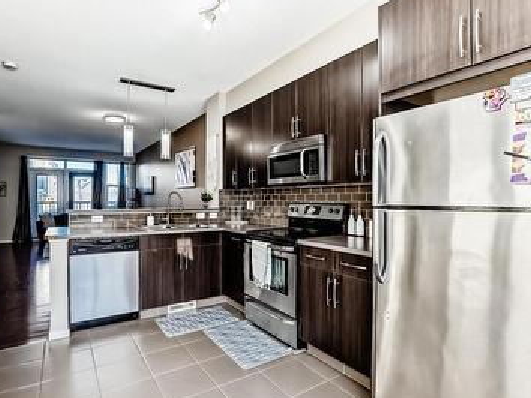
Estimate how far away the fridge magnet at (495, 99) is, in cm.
130.2
